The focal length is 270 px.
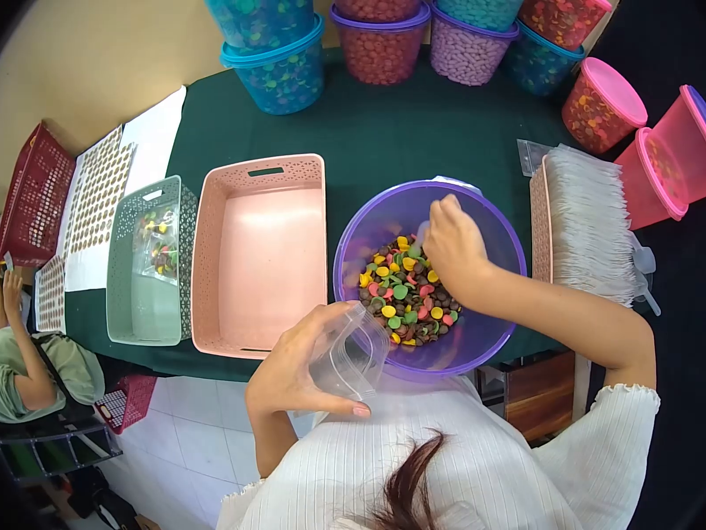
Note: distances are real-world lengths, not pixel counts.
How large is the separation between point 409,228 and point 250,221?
28.9cm

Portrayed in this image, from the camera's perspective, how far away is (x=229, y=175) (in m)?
0.444

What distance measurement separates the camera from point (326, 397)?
209 millimetres

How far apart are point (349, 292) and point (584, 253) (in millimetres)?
389

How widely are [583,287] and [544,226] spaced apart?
132 mm

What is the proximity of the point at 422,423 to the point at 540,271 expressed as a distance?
343 mm

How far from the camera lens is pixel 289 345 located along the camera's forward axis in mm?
220

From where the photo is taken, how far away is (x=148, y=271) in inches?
18.08

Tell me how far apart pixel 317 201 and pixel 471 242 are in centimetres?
31.2

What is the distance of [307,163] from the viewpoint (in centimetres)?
43.3

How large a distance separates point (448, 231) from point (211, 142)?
0.568 m

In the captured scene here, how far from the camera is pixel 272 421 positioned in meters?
0.231

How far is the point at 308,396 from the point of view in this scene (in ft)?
0.692

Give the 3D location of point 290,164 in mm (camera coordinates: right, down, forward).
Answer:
(-109, -171, 435)

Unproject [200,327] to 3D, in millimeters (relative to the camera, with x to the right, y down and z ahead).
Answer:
(-253, 104, 389)

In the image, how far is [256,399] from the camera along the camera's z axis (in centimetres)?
21.9

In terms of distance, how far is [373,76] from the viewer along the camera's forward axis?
0.497 metres

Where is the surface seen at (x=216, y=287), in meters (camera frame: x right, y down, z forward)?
(-0.252, 0.043, 0.453)
